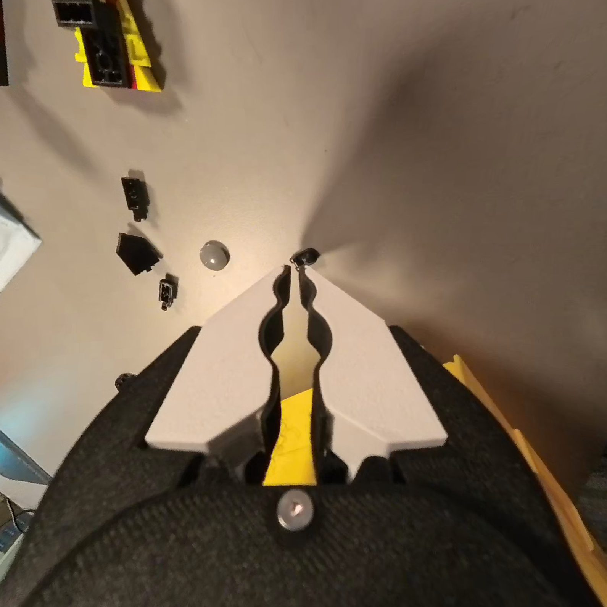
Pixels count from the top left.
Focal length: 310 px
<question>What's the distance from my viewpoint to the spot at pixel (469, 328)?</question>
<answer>About 0.165m.</answer>
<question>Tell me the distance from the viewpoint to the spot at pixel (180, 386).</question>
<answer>About 0.076m.</answer>
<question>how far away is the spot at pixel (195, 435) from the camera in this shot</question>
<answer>About 0.065m.</answer>
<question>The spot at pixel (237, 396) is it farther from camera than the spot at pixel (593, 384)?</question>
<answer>No.</answer>
